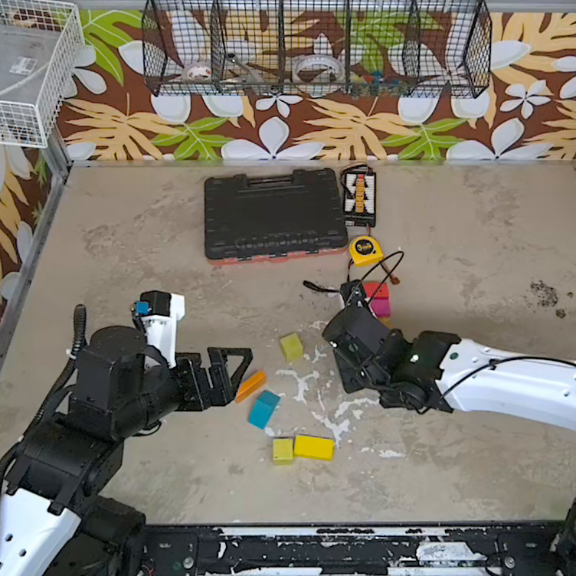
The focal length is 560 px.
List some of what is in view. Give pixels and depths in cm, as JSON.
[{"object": "yellow rectangular block", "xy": [319, 448], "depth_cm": 84.4}, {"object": "lime cube block", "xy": [292, 345], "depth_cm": 93.6}, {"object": "small black bit holder", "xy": [358, 182], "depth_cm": 116.8}, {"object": "black tool case", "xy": [298, 216], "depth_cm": 109.2}, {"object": "black base rail", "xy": [513, 559], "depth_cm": 75.6}, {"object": "teal block", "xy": [264, 406], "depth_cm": 87.1}]
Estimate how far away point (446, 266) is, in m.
1.061
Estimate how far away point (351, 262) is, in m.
1.049
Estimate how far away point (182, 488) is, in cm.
82.0
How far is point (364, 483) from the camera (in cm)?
82.3
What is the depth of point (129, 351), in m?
0.564
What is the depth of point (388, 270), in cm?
105.4
